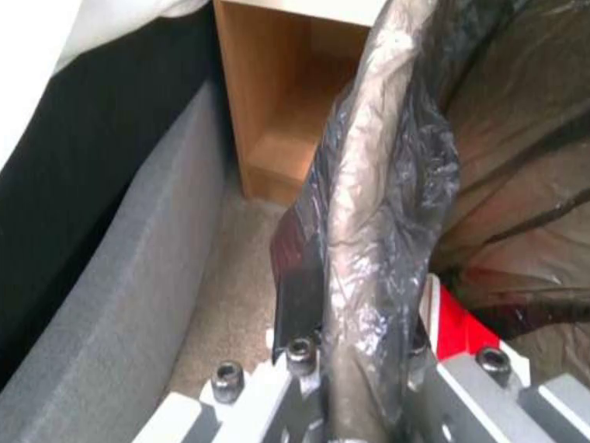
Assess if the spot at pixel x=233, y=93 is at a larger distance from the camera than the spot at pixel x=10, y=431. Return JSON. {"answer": true}
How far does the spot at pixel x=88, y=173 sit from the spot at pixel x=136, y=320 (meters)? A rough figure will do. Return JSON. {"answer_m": 0.13}
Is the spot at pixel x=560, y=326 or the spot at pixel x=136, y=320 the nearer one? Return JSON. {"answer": "spot at pixel x=560, y=326"}
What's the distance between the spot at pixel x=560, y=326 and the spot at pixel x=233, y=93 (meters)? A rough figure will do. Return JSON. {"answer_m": 0.46}
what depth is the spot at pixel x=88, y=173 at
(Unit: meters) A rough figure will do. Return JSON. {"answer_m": 0.39}
